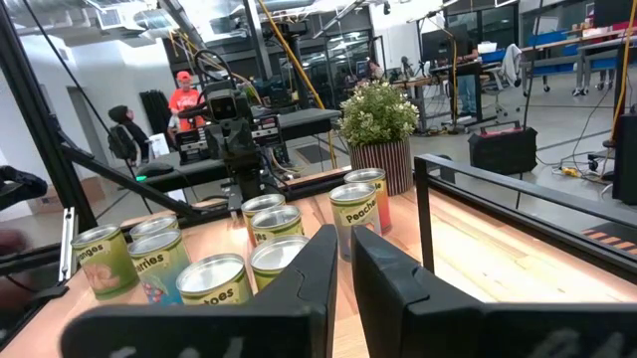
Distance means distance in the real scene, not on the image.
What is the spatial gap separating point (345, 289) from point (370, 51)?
5.062 m

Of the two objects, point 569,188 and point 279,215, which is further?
point 569,188

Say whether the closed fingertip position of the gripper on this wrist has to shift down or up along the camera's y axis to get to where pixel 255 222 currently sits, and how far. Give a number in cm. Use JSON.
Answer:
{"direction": "down", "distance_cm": 3.4}

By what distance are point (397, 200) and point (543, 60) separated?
18.185 feet

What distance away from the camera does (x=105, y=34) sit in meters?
4.179

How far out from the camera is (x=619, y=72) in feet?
7.790

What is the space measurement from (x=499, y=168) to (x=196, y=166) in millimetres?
2578

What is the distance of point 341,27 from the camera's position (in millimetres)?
4883

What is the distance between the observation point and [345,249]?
46.7 centimetres

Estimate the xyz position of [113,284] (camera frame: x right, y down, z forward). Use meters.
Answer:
(-0.313, 0.159, 0.495)

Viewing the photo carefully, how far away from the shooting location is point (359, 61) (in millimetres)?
5012

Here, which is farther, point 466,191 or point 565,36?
point 565,36

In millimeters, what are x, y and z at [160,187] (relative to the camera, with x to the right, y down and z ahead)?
(-475, 17, 980)

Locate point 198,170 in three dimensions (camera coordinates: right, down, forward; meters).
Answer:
(-0.367, -0.035, 1.000)

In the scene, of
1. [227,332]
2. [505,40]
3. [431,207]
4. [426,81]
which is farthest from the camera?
[505,40]

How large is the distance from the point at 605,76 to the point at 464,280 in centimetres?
606.3

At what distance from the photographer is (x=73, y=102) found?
438.1cm

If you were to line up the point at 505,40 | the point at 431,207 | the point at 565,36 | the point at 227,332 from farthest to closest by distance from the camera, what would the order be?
the point at 505,40 → the point at 565,36 → the point at 431,207 → the point at 227,332

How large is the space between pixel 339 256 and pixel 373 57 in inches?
196.70

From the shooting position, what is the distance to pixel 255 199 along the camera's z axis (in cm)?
50.6

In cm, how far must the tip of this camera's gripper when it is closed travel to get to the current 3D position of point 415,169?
18.6

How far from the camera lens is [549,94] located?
5262mm

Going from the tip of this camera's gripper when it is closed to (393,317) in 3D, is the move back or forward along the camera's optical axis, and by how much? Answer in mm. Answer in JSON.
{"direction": "back", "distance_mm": 40}

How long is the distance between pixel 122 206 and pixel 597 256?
157.75 inches

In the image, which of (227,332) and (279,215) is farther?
(279,215)

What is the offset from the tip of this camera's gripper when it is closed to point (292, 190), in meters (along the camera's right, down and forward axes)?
(-0.071, 0.003, 0.685)

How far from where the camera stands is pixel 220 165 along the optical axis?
102.0 cm
